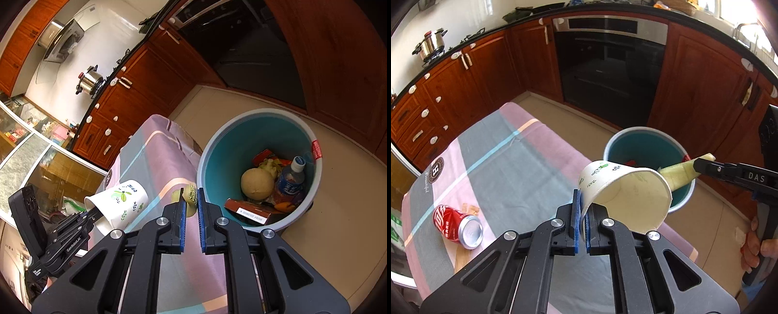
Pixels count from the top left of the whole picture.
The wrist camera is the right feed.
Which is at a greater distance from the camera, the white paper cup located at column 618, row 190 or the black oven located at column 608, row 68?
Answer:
The black oven is further away.
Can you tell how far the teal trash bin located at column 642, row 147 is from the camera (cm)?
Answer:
The camera is 40.7 centimeters from the teal trash bin located at column 642, row 147.
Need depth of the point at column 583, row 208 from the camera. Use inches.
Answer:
Around 3.5 inches.
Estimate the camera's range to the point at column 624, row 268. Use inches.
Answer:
It's 1.8 inches away.
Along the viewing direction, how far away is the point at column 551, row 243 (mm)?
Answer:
I'd say 65 millimeters.
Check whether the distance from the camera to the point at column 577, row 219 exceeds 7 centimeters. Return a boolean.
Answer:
True
